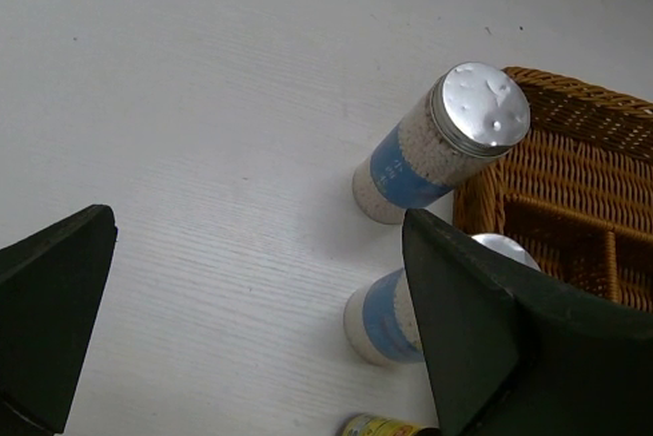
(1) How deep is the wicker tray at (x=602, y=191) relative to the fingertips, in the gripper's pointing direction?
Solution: 0.197m
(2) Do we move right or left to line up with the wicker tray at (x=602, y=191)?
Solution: right
